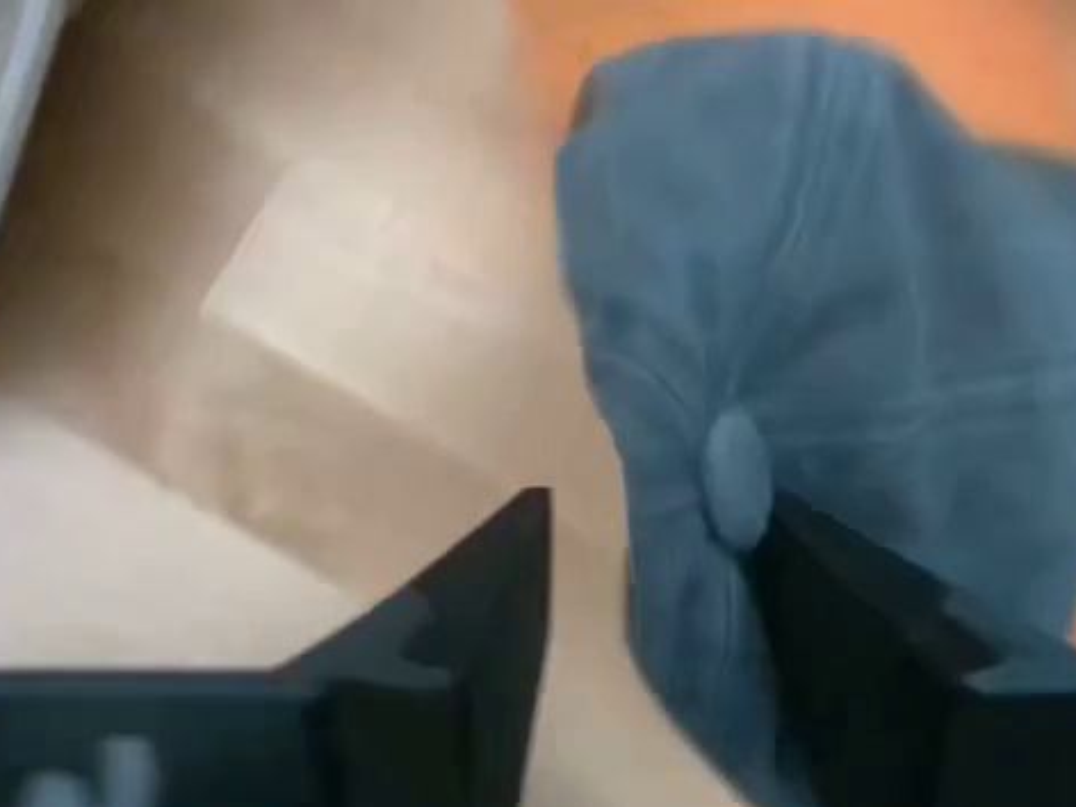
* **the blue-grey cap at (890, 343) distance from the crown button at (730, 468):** 2 in
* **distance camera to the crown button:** 4 in
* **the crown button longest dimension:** 1 in
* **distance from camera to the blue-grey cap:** 5 in
